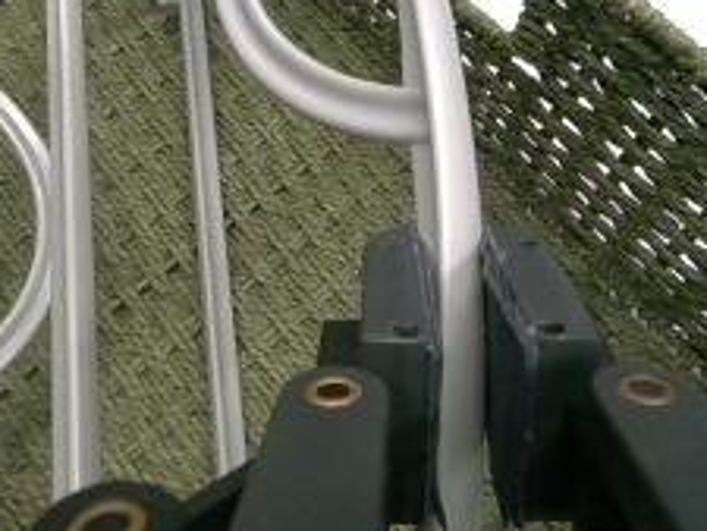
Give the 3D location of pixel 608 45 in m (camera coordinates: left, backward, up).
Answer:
(-0.071, -0.186, 0.062)

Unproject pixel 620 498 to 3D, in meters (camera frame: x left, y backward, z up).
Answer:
(-0.025, -0.064, -0.022)

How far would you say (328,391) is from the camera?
75 millimetres

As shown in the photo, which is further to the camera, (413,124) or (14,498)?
(14,498)

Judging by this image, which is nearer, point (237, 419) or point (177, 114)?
point (237, 419)

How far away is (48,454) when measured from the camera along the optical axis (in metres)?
0.235

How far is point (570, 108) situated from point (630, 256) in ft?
0.206

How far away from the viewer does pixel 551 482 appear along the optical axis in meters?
0.078

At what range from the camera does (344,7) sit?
0.294 meters

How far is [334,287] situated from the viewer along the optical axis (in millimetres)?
258

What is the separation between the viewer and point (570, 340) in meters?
0.075

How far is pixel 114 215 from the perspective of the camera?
0.266 meters

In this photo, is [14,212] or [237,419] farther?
[14,212]

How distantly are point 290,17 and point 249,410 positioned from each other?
0.568 feet

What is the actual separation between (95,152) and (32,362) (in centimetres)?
8.6

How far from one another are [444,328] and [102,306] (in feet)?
0.623

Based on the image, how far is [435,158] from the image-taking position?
0.100m

